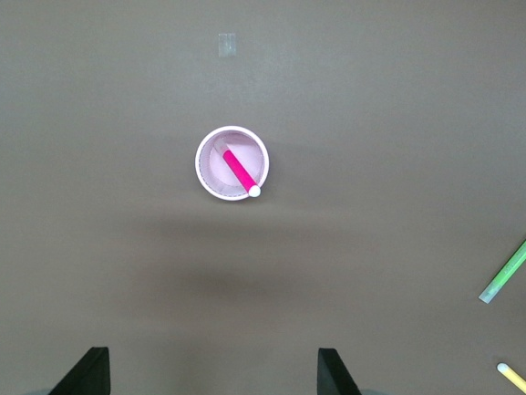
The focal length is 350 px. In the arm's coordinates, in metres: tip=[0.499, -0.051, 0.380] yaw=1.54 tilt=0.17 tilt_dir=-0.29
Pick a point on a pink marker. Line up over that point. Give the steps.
Pink marker: pixel (253, 191)
Spot straight below the gripper: (241, 199)
Offset right in the image ~ 0.019 m
Offset up in the image ~ 0.032 m
Image right, in the arm's axes = (cos(yaw), sin(yaw)) = (cos(1.54), sin(1.54)) = (0.031, 1.000)
Image up, in the arm's axes = (-sin(yaw), cos(yaw)) = (-1.000, 0.031)
Move = offset right * image right + offset up * image up = 0.019 * (0.031, 1.000) + 0.032 * (-1.000, 0.031) = (-0.031, 0.020) m
Goal = tip + move = (0.499, -0.051) + (-0.031, 0.020) = (0.468, -0.031) m
Distance to move = sqrt((-0.031)**2 + 0.020**2) = 0.037 m
Lined up to begin with (within 0.02 m)? 0.037 >= 0.02, so no
